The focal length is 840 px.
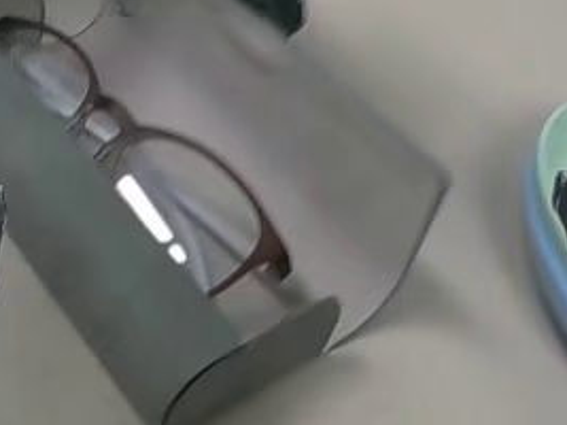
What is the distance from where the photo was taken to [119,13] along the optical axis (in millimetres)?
293

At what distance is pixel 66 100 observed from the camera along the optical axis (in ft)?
0.839

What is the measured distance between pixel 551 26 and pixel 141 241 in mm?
303

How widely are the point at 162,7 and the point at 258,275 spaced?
0.102 metres

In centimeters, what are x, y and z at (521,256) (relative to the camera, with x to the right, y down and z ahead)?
(7.5, 1.3, 27.9)

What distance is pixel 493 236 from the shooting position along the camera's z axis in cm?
28.2

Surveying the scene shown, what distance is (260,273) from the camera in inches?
9.20

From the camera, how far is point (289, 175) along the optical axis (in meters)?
0.259

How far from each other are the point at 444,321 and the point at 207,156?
84 millimetres

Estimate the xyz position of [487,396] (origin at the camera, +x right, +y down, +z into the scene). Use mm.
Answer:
(52, 47, 233)

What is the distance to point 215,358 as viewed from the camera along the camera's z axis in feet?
0.589

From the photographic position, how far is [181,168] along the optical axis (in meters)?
0.253

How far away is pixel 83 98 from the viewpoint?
0.849 feet

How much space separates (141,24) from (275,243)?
0.322 feet

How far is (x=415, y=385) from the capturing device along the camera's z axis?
22.7 centimetres

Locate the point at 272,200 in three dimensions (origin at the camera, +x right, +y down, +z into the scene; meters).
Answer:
(-0.004, -0.004, 0.256)
